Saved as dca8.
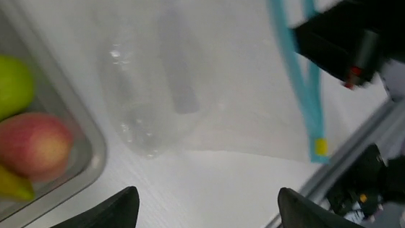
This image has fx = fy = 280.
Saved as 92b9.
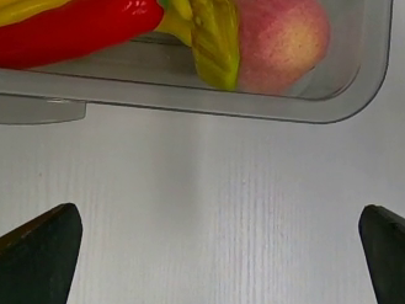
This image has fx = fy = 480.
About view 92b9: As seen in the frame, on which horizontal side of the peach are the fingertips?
Left

